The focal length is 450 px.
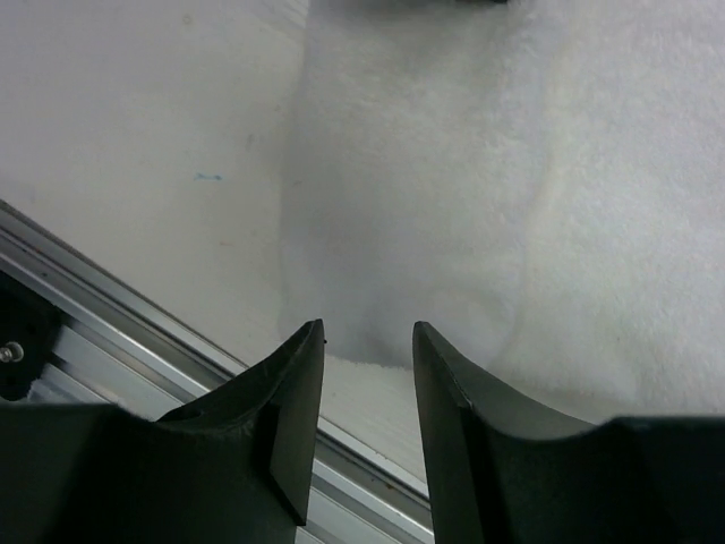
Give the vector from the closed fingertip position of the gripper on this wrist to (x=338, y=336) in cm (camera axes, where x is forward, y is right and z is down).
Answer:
(9.6, -1.7, 1.3)

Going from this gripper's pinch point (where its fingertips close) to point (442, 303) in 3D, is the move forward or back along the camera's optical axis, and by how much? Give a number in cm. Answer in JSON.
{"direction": "forward", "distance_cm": 7.8}

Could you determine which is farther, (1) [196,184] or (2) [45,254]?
(2) [45,254]

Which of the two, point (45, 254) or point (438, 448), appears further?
point (45, 254)

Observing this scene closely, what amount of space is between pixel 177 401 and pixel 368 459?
0.121 m

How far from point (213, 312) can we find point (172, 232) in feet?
0.166

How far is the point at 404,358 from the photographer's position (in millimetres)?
242

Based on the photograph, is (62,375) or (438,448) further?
(62,375)

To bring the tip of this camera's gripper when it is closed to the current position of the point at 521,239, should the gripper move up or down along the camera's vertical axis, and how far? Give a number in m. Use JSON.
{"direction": "up", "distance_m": 0.037}

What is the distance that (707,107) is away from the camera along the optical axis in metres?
0.195

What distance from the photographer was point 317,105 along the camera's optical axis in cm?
22.4

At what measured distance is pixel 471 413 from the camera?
75 mm

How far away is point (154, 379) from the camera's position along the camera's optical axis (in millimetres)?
270

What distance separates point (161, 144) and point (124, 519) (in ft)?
0.801

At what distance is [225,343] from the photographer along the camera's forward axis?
0.260m

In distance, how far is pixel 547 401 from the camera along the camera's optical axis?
0.765 feet

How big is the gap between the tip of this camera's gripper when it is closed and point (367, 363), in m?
0.101

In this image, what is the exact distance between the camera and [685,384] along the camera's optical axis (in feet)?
0.721

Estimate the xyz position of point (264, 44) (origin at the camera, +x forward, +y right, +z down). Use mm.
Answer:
(223, -54, -118)

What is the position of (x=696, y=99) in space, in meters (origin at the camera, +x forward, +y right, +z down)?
(0.196, 0.144, -0.080)

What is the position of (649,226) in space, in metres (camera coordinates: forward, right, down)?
(0.209, 0.131, -0.025)

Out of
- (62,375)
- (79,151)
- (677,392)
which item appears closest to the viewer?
(677,392)

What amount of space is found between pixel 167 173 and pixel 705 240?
27.5 centimetres

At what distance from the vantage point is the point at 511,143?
0.212m

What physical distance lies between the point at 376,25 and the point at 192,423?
0.206m

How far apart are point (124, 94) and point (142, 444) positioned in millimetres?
258

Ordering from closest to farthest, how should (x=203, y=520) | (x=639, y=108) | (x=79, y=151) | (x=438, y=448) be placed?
(x=203, y=520)
(x=438, y=448)
(x=639, y=108)
(x=79, y=151)
